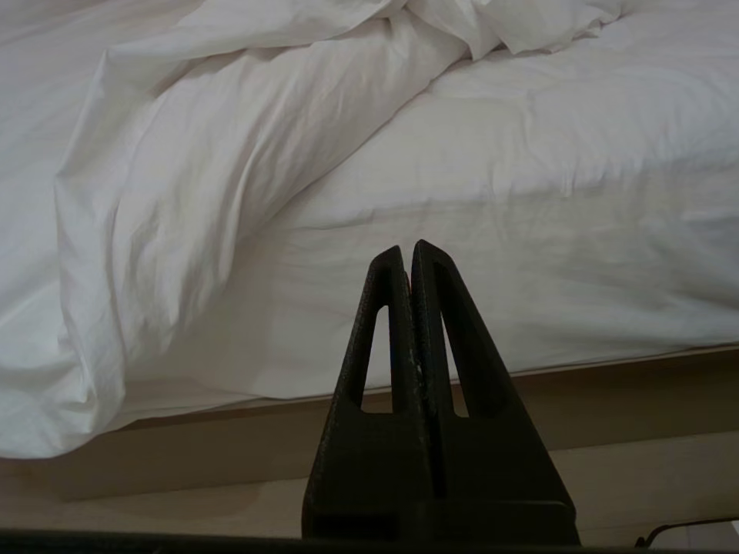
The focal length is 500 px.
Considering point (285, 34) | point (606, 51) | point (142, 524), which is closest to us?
point (285, 34)

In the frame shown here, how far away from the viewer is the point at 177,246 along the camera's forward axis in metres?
0.371

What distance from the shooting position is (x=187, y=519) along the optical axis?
0.791 m

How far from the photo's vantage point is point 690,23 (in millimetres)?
648

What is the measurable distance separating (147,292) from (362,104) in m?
0.264

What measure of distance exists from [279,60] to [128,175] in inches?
6.99

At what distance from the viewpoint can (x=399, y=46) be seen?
529 millimetres

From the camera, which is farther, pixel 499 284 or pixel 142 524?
pixel 142 524

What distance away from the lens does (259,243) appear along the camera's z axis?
48.3 cm

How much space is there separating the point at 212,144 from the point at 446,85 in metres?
0.317

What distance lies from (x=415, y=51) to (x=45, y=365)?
46.8cm

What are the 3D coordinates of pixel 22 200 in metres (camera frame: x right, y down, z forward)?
(-0.307, -0.068, 0.435)

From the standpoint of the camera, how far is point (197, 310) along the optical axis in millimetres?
391

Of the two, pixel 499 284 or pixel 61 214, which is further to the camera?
pixel 499 284

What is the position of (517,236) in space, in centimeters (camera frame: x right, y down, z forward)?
(14.3, -3.9, 48.2)

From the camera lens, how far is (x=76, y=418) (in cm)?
36.8

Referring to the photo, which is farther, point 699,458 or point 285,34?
point 699,458

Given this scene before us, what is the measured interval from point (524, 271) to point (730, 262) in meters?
0.200

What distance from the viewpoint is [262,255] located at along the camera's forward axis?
19.34 inches

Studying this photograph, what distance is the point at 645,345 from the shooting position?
54.2 centimetres

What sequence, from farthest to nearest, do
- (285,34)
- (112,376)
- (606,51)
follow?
(606,51)
(285,34)
(112,376)

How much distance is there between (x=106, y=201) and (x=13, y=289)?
124mm

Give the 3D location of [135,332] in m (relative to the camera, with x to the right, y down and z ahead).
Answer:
(-0.168, 0.040, 0.356)
